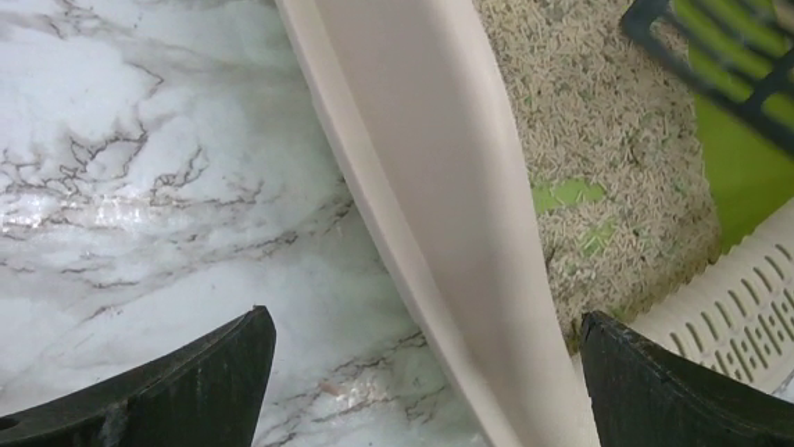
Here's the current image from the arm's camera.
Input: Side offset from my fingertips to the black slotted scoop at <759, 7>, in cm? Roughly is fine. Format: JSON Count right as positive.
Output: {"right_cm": 13}
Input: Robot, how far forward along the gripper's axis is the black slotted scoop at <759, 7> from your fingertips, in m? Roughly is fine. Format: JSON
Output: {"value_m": 0.13}
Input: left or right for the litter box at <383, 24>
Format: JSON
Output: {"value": "left"}
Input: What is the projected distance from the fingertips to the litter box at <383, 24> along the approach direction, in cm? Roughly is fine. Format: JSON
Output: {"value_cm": 9}
